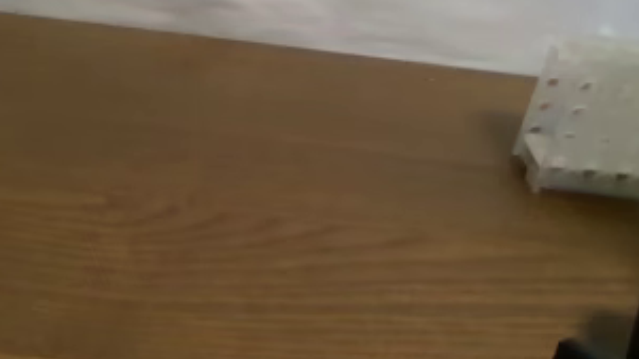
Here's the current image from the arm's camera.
- Give me the depth of pixel column 336, row 249.
- Roughly 15.9 inches.
- Give me the depth of pixel column 277, row 281.
- Roughly 14.7 inches.
- Give me the depth of pixel column 381, row 181.
- Roughly 18.6 inches.
- Give me the depth of pixel column 185, row 35.
- Roughly 24.3 inches.
- Give me the depth of pixel column 198, row 166.
- Roughly 17.6 inches.
